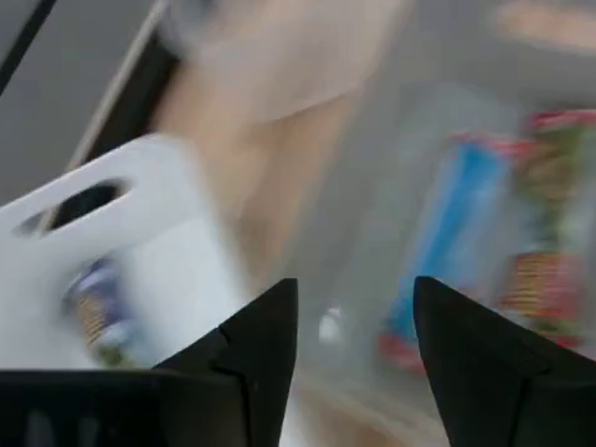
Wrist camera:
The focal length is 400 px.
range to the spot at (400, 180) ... 24.1 cm.
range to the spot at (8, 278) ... 21.8 cm.
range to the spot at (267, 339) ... 7.2 cm.
